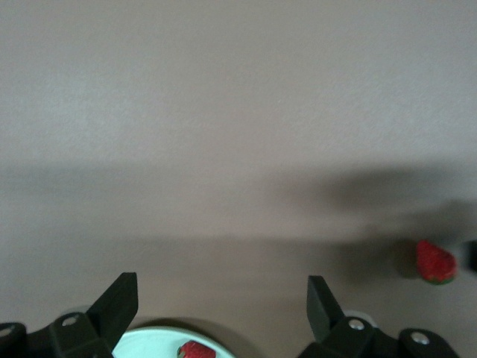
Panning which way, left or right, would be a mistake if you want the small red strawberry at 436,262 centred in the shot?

left

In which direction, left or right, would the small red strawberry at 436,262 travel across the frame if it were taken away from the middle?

right

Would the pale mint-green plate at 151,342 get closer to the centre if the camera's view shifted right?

no

